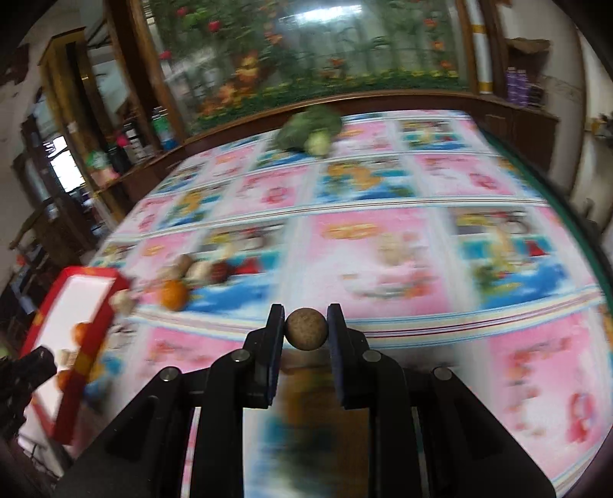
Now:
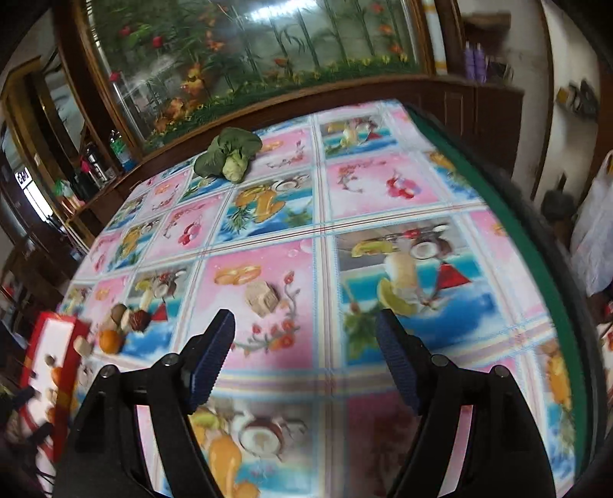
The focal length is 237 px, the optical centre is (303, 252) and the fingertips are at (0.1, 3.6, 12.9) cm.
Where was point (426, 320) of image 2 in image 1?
[524, 277]
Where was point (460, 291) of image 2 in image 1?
[542, 259]
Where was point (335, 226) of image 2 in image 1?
[436, 201]
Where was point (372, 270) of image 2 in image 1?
[477, 237]
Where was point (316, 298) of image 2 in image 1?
[437, 254]
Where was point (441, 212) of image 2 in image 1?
[517, 203]
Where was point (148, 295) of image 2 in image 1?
[228, 248]
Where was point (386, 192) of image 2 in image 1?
[470, 182]
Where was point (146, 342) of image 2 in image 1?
[229, 297]
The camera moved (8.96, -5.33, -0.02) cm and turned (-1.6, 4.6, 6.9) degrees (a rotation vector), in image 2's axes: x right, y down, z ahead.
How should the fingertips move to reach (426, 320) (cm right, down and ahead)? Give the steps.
Match in image 1: (524, 277)
Lens distortion: too large to triangulate
Depth by eye ≈ 14.8 cm
Right of the camera ≈ 8.8 cm
Down from the camera ≈ 4.8 cm
From the fingertips = (right, down, depth) − fingertips = (8.8, 4.8, 14.8) − (0.1, 3.6, 12.9) = (8.7, 1.2, 1.9) cm
Between the fingers? no
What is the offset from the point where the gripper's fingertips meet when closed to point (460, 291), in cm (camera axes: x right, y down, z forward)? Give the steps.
Match in image 1: (542, 259)
Lens distortion: too large to triangulate
Depth by eye ≈ 15.2 cm
Right of the camera ≈ 12.1 cm
Down from the camera ≈ 3.0 cm
From the fingertips = (right, down, depth) − fingertips = (12.1, 3.0, 15.2) − (0.1, 3.6, 12.9) = (12.0, -0.6, 2.3) cm
Between the fingers? no
